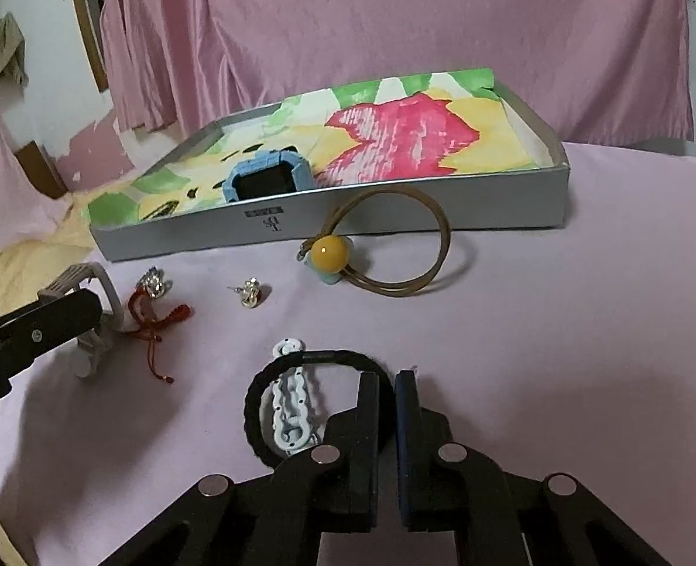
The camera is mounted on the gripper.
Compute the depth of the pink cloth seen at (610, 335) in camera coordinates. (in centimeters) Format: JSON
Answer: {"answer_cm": 11.8}
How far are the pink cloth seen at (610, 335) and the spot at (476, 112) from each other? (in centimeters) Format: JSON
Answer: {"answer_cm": 26.2}
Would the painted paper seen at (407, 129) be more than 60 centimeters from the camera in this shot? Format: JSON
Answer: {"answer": false}
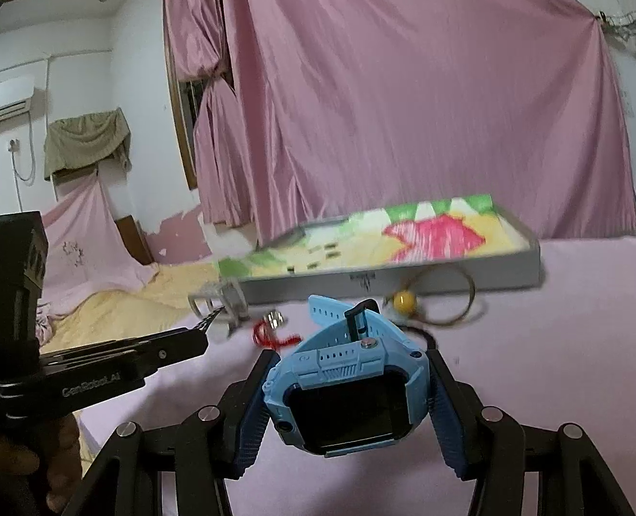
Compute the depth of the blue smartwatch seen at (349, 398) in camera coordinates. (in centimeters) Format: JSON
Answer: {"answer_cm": 8.1}
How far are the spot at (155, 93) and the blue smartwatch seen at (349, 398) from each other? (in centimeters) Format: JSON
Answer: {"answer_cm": 239.0}
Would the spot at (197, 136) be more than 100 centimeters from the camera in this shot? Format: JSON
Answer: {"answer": true}
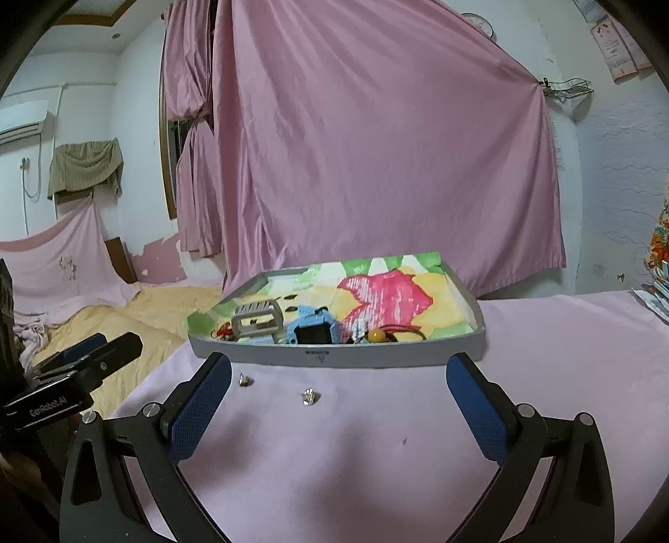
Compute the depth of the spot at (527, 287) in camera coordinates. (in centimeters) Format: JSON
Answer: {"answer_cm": 104.0}
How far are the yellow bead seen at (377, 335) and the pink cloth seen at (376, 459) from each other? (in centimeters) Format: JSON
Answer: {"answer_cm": 12.9}
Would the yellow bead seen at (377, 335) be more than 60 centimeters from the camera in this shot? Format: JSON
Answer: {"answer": false}
